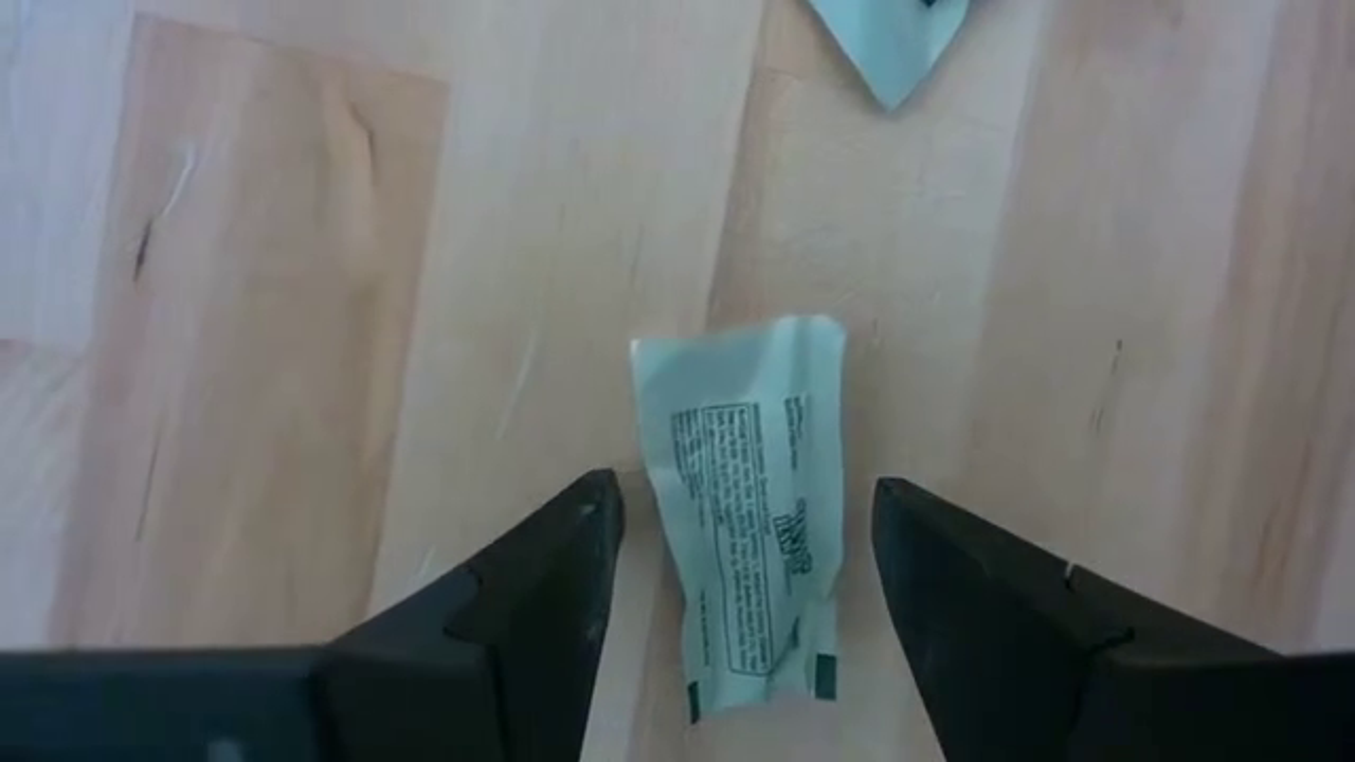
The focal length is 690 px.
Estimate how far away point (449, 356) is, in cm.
8.8
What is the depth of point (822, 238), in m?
0.091
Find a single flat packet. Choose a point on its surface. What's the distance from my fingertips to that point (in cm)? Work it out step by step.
Where the fingertips would meet: at (746, 506), depth ≈ 11.0 cm
Single flat packet: at (752, 509), depth ≈ 9.4 cm
Forward = object depth - fingertip depth = 9.4 - 11.0 = -1.6 cm
Right of the fingertips ≈ -0.1 cm
Down from the fingertips ≈ -0.2 cm
Distance = sqrt(forward^2 + right^2 + down^2) = sqrt((-1.6)^2 + (-0.1)^2 + (-0.2)^2) = 1.6 cm
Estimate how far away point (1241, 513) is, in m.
0.104
